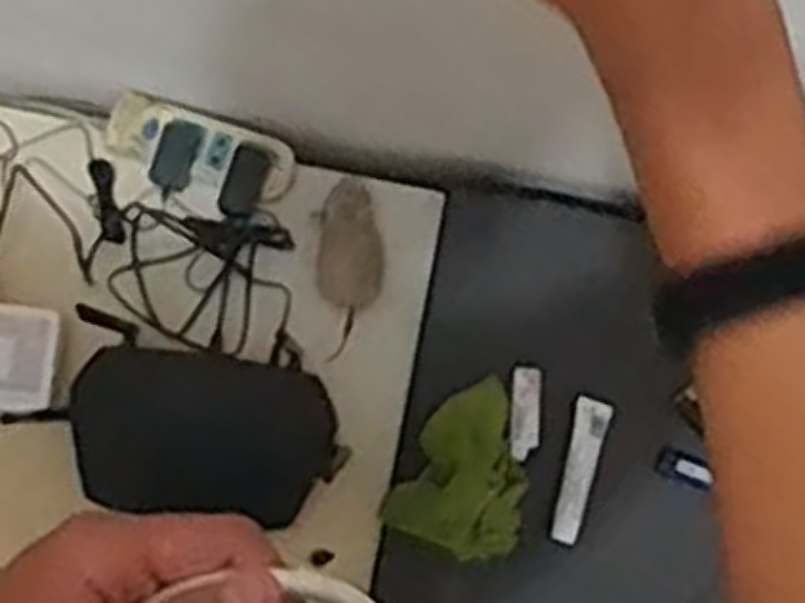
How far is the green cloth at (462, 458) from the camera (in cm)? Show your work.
Edges: (488, 375), (487, 562)
Actual size across the line of sight ≈ 15.7 cm
Apparent size = sqrt((488 - 487)^2 + (562 - 375)^2) = 187 px
Focal length ≈ 1290 px
Distance from the camera = focal length * actual size / apparent size = 1290 * 15.7 / 187 = 108.3 cm
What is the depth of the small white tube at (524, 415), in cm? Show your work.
Edges: (526, 366), (524, 463)
Actual size across the line of sight ≈ 8.3 cm
Apparent size = sqrt((526 - 524)^2 + (463 - 366)^2) = 97 px
Distance from the camera = focal length * actual size / apparent size = 1290 * 8.3 / 97 = 110.4 cm
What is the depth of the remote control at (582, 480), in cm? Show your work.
Edges: (595, 398), (565, 547)
Actual size across the line of sight ≈ 12.9 cm
Apparent size = sqrt((595 - 565)^2 + (547 - 398)^2) = 152 px
Distance from the camera = focal length * actual size / apparent size = 1290 * 12.9 / 152 = 109.5 cm
